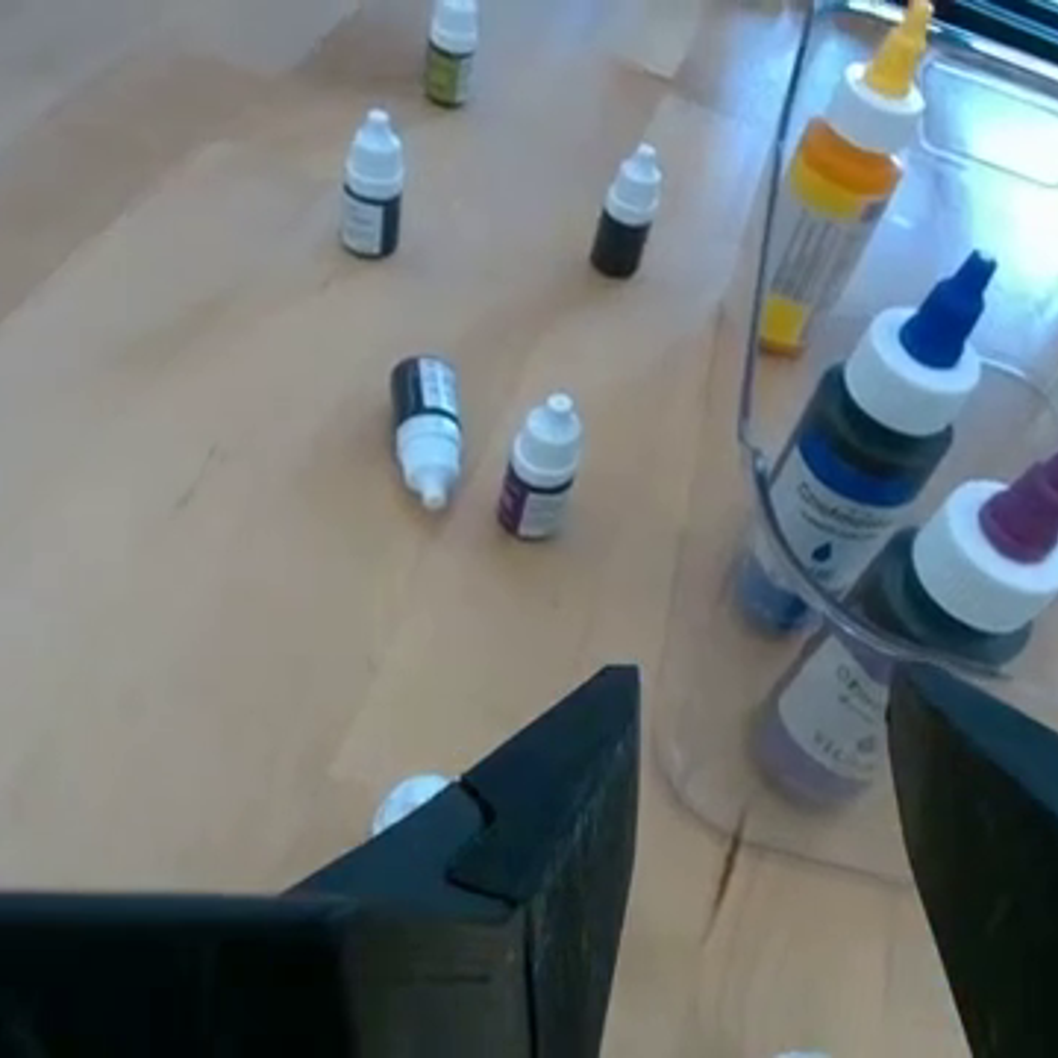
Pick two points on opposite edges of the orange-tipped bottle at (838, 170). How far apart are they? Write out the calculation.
True span ≈ 3.3 cm
Opposite edges: (798, 150), (890, 196)
Apparent span = √((890 - 798)² + (196 - 150)²) = 103 px
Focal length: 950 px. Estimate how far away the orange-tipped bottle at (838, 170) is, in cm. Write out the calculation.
Distance = focal length × true span / apparent span = 950 × 3.3 / 103 = 30.4 cm
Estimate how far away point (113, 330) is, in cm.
27.8
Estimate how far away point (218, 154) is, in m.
0.339
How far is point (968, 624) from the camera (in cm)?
18.2
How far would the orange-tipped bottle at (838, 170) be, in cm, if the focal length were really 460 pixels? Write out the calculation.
Distance = focal length × true span / apparent span = 460 × 3.3 / 103 = 14.7 cm
